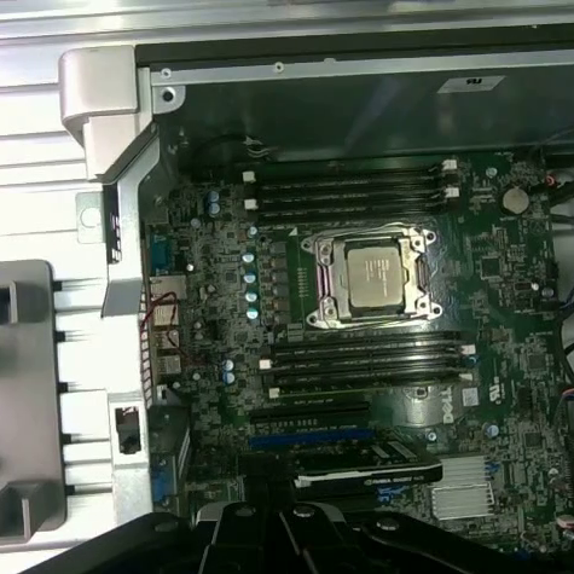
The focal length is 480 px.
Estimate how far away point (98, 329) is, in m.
0.373
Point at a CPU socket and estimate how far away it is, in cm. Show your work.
Location: (372, 268)
Endpoints: (317, 280), (426, 273)
Span in pixels = sqrt((426 - 317)**2 + (280 - 273)**2) = 109 px
Physical span ~ 8.2 cm
Depth = focal length * physical span / span in pixels = 480 * 8.2 / 109 = 36.1 cm
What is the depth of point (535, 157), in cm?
36.3
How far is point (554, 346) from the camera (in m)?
0.359
